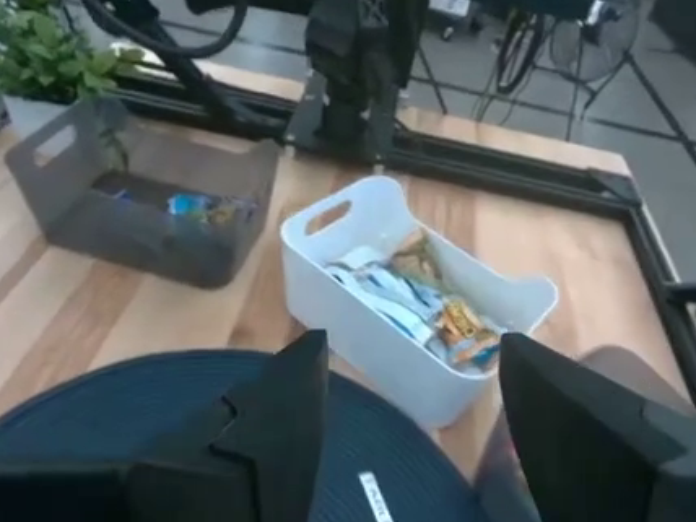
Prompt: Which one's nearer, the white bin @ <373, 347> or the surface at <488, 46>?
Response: The white bin @ <373, 347>

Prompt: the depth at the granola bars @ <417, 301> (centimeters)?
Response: 43.8 centimeters

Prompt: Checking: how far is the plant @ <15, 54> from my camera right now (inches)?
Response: 18.5 inches

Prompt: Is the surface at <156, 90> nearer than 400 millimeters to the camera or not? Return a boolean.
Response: False

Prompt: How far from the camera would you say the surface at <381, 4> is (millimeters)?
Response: 524 millimeters

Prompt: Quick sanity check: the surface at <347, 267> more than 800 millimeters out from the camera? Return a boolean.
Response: False

